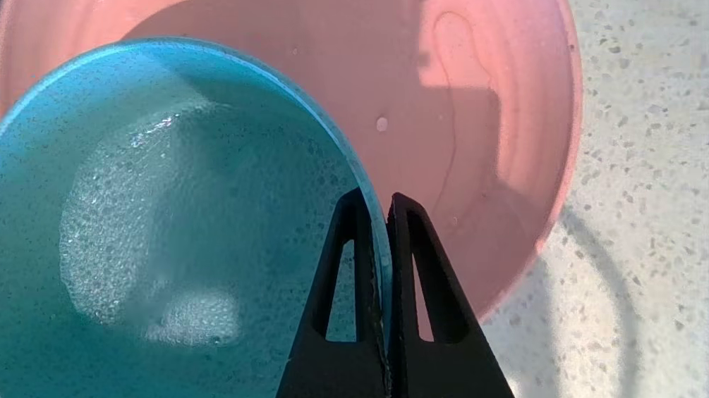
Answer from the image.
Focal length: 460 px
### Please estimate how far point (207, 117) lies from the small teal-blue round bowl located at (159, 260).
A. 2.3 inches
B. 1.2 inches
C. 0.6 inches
A

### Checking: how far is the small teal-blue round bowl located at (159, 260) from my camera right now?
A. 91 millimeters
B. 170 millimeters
B

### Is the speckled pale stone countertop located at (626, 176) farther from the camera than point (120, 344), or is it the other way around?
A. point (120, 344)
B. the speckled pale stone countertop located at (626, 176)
B

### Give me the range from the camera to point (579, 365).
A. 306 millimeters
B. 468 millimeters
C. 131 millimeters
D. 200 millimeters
D

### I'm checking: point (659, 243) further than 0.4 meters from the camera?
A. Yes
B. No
B

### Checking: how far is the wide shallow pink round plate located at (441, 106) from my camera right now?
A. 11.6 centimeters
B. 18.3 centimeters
B

